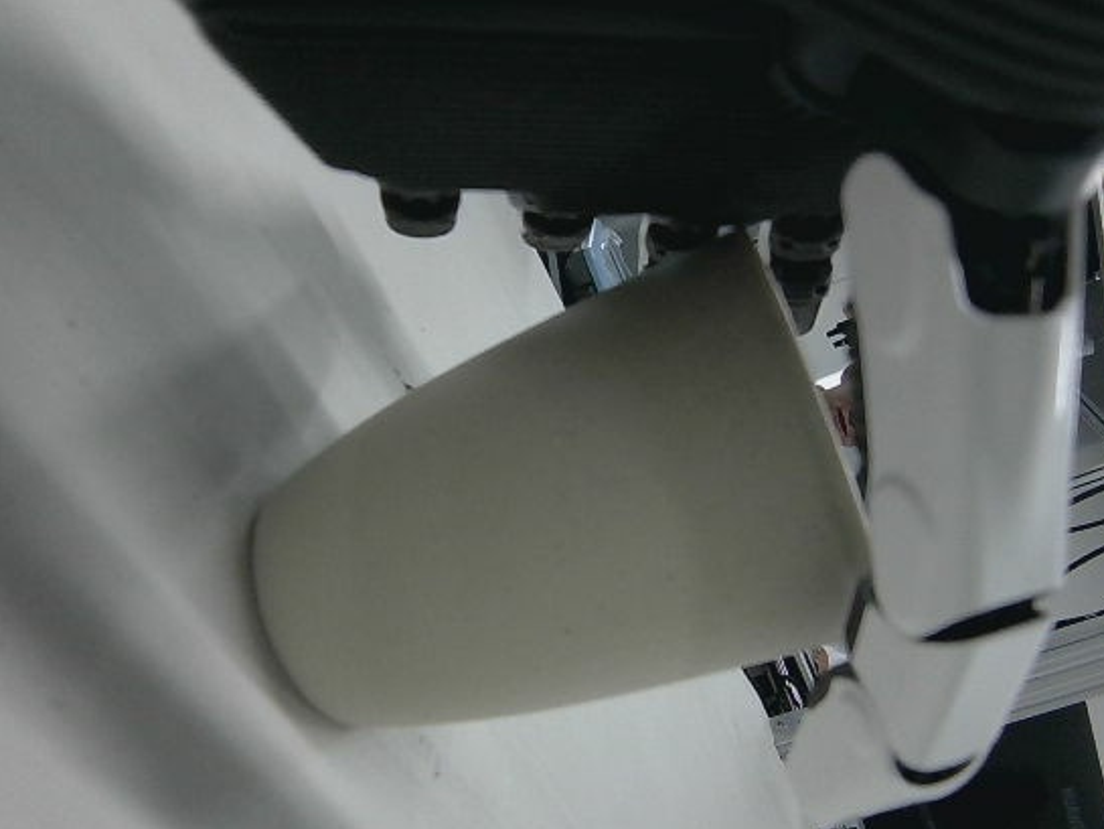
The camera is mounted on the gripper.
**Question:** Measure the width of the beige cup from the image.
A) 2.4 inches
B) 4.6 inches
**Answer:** A

